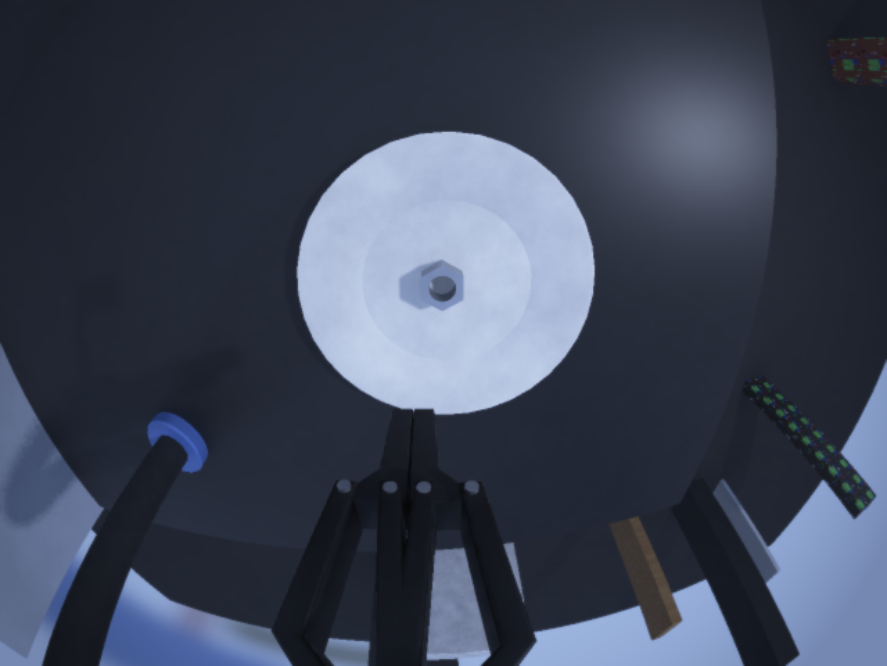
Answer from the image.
Question: How much should the hand move up or down, in its own frame, to line up with the plate at pixel 469,229 in centimetres?
Answer: 5.2 centimetres up

Question: How much should the hand move up or down, in its own frame, to line up with the surface at 293,228 in centimetres?
Answer: 5.8 centimetres up

Question: How much should the hand move up or down, in its own frame, to line up with the surface at 322,47 in centimetres?
Answer: 20.3 centimetres up

Question: How much should the hand move up or down, in its own frame, to line up with the surface at 316,136 in centimetres?
Answer: 12.9 centimetres up

